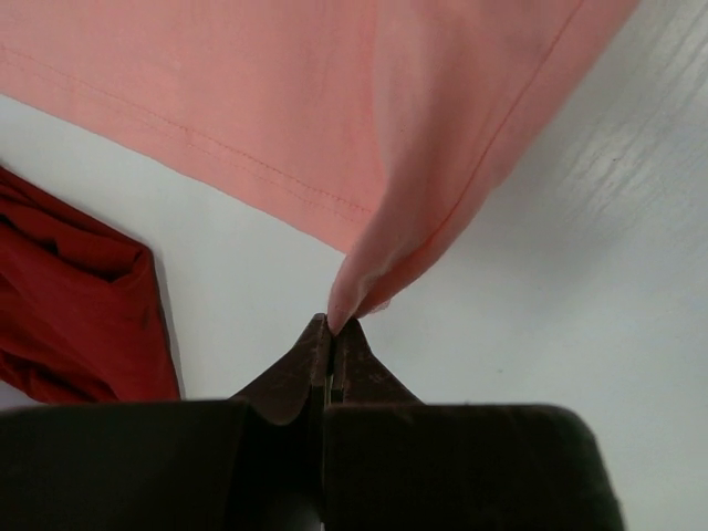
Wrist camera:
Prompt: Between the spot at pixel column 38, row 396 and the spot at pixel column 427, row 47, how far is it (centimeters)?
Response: It comes to 44.2cm.

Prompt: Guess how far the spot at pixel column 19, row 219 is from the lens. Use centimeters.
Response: Looks like 24.4cm.

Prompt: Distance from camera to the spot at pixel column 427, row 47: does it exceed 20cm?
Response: nope

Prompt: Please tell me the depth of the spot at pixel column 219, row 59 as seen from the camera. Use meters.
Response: Roughly 0.147m from the viewpoint.

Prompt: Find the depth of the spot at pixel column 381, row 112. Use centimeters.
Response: Maybe 13.9cm.

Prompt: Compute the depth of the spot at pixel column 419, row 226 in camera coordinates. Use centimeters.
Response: Around 14.8cm.

